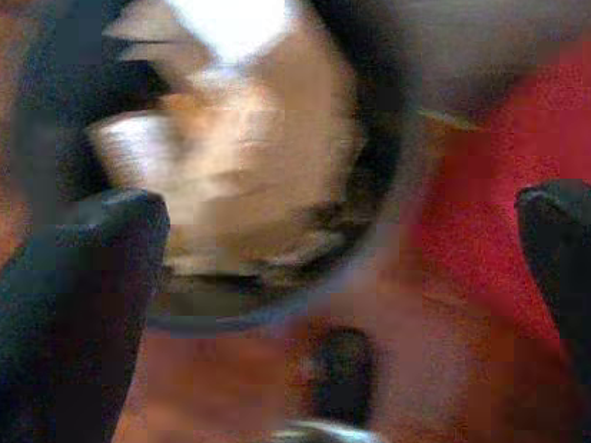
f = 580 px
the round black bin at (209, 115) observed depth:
51.3 cm
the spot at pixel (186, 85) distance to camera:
52.9 cm
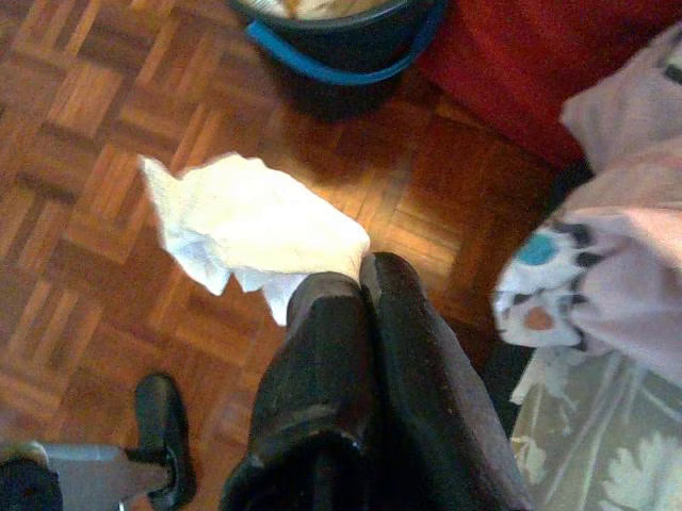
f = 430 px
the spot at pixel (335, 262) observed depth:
10.0 cm
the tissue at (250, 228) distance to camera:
11.5 cm
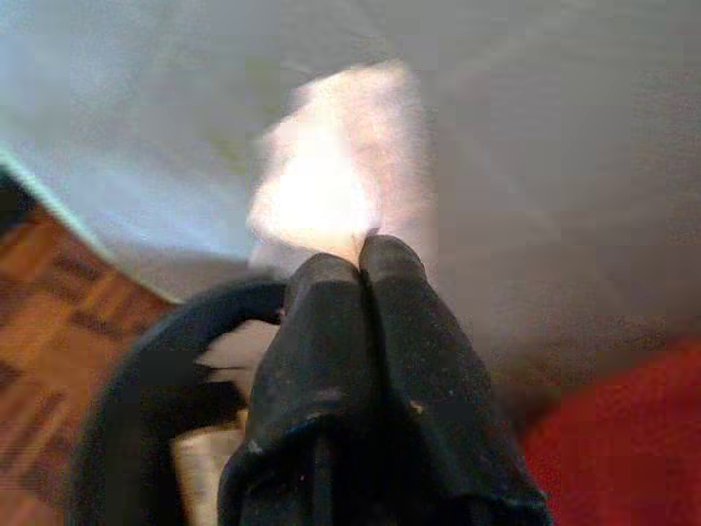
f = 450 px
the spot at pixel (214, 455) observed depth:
45.4 cm
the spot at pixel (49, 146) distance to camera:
37.7 cm
